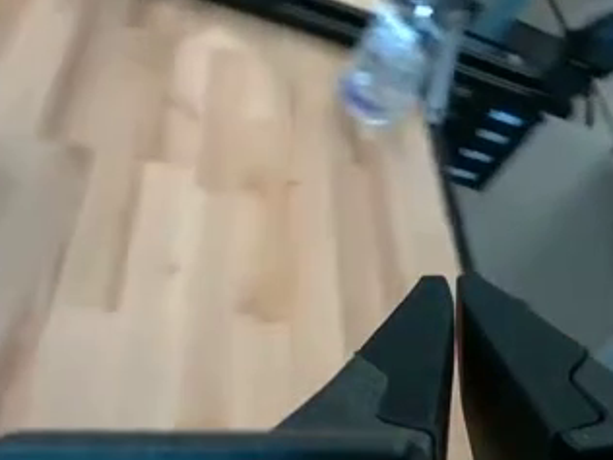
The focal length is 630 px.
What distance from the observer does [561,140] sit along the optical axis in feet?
8.832

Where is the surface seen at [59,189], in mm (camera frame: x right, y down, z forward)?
(-194, -34, 532)

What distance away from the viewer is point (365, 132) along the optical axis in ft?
2.370

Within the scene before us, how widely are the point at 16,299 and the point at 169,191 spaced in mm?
154

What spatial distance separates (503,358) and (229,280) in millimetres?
470

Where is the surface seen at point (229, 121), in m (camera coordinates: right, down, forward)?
(-0.075, -0.111, 0.651)

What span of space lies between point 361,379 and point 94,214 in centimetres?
49.2

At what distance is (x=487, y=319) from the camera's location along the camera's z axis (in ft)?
0.276

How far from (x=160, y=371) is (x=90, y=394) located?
47 millimetres

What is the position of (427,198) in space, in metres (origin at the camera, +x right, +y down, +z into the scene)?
(0.137, -0.035, 0.692)

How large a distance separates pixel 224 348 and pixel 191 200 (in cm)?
14.4

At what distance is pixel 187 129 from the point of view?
2.046ft

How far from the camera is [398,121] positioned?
0.761 m

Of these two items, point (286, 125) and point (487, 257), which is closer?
point (286, 125)

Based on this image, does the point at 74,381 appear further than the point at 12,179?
No

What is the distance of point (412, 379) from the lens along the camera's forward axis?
0.068 meters

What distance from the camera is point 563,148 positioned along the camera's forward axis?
2664mm

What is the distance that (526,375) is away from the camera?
0.067 meters

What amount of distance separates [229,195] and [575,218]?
2.106m

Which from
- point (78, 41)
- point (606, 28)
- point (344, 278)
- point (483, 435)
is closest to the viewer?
point (483, 435)

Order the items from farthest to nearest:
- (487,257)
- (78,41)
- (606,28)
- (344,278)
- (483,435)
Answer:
1. (487,257)
2. (606,28)
3. (78,41)
4. (344,278)
5. (483,435)

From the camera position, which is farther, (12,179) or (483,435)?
(12,179)

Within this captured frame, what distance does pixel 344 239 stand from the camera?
609mm
